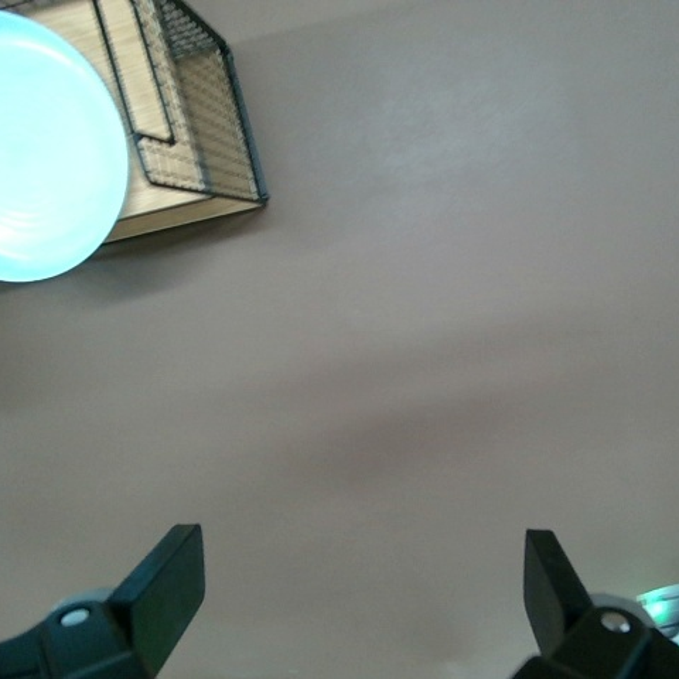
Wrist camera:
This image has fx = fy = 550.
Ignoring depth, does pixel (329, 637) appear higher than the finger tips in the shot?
No
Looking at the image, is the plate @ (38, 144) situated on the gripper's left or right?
Left
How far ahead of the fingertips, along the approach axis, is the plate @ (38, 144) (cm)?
26.6 centimeters
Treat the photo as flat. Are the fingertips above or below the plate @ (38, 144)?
Below
